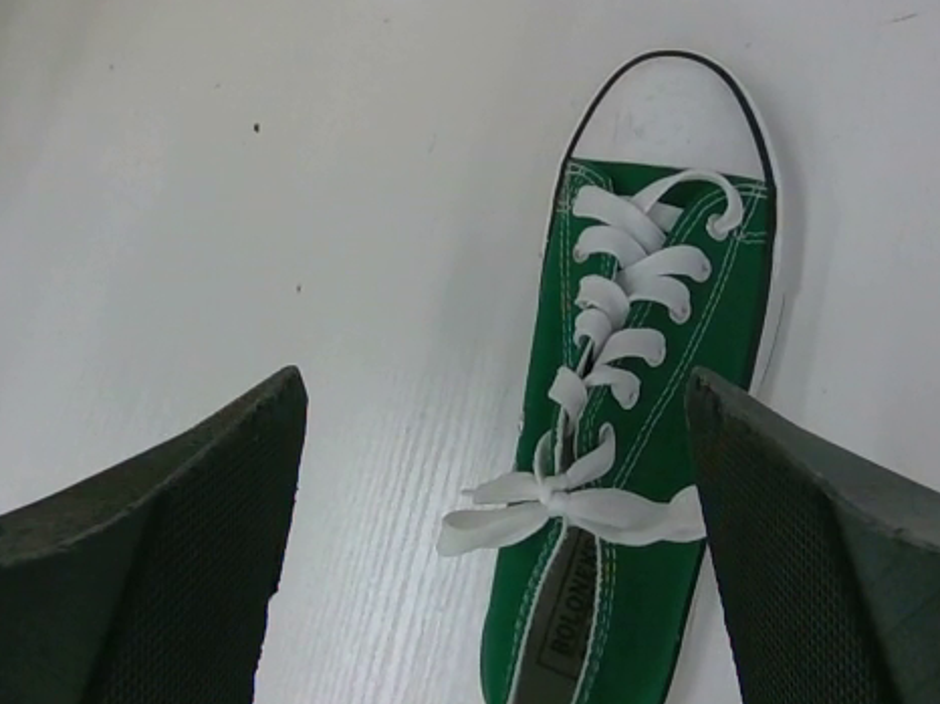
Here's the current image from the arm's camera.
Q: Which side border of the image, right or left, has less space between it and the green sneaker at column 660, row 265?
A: right
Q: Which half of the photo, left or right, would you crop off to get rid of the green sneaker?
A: right
